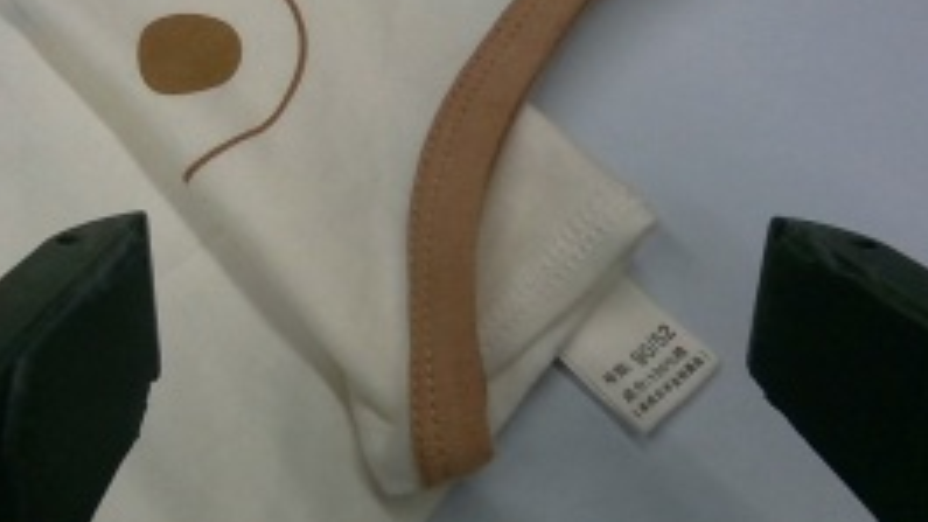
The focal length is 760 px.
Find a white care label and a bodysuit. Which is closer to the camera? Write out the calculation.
White care label: at (642, 373), depth ≈ 13.0 cm
Bodysuit: at (229, 54), depth ≈ 16.3 cm
Comparison: 13.0 < 16.3
Answer: white care label
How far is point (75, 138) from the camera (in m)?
0.157
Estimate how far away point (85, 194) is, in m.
0.151
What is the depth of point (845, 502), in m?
0.122
